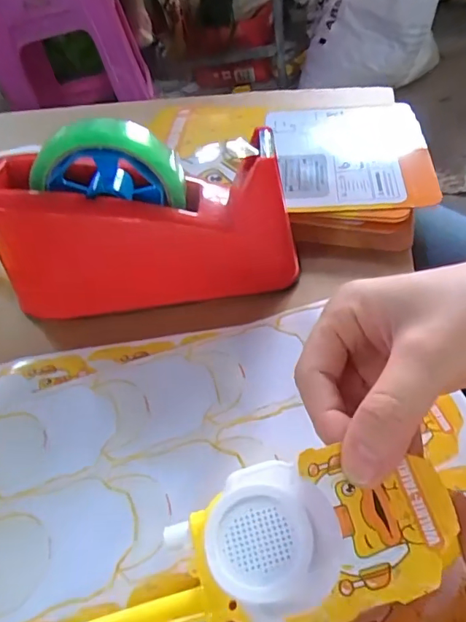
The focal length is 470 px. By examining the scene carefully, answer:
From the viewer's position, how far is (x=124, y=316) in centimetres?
33.4

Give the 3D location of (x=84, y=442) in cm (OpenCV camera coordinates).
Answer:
(-8.4, 7.4, 26.6)

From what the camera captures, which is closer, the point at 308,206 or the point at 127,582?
the point at 127,582

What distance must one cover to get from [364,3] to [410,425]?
132.6 cm

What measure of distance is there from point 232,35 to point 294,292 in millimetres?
1238

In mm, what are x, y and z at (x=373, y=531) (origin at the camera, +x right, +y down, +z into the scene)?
(50, 79, 170)

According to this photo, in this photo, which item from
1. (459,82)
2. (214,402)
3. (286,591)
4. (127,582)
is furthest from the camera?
(459,82)

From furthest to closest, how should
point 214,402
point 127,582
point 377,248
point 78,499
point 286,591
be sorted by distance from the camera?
point 377,248 → point 214,402 → point 78,499 → point 127,582 → point 286,591

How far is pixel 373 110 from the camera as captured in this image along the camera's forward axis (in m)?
0.472

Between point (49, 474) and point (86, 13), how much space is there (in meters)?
1.042

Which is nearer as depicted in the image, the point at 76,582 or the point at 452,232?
the point at 76,582

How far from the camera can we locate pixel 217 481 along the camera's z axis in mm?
246

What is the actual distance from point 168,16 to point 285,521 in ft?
5.255

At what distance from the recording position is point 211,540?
198mm

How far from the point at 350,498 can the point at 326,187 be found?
25.6cm

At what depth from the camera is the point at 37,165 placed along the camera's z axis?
27.9cm

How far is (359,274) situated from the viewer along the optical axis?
32.7 cm

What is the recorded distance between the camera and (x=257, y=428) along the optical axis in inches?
10.33

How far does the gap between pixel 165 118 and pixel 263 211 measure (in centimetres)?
26.5

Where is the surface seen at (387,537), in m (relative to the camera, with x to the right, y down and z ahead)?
(0.055, 0.081, 0.168)

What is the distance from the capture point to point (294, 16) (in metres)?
1.476

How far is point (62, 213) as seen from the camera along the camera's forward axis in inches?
11.13

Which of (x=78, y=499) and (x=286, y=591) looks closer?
(x=286, y=591)
